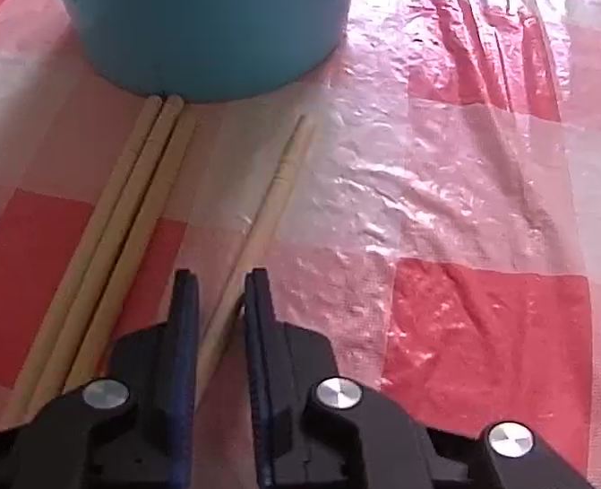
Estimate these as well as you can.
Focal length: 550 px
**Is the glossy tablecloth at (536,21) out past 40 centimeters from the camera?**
no

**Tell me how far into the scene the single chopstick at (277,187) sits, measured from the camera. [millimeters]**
It's 151 millimeters away.

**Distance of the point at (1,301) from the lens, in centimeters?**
It's roughly 13.0 centimeters from the lens.

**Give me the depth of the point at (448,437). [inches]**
It's roughly 3.3 inches from the lens.

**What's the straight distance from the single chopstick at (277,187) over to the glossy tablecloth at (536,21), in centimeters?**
Around 12.8 centimeters.

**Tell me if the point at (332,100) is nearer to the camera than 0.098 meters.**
no

